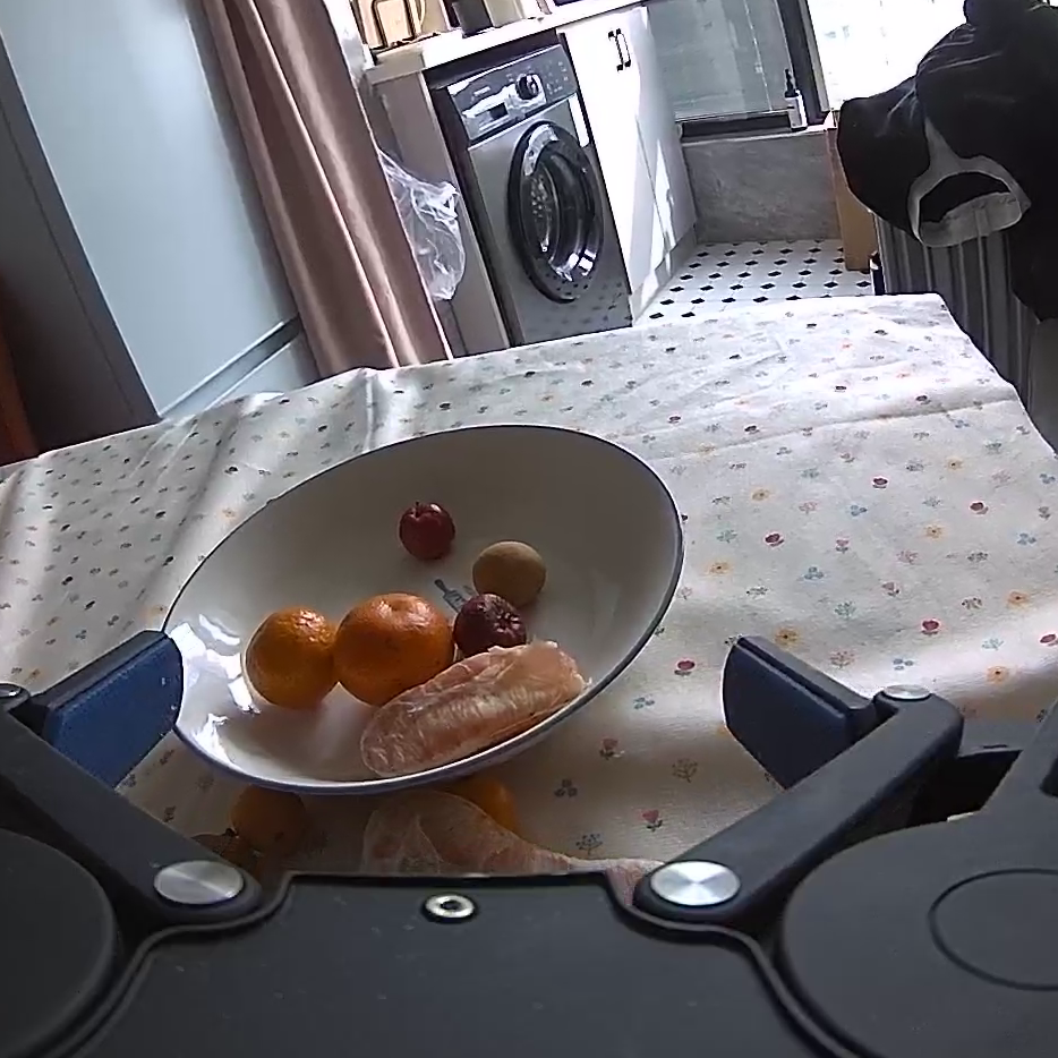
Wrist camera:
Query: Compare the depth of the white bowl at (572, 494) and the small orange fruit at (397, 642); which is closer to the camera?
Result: The small orange fruit.
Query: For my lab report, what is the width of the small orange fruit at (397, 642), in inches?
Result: About 1.7in.
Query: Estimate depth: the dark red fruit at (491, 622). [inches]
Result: About 11.6in.
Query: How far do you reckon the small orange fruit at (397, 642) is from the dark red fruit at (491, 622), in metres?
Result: About 0.035m.
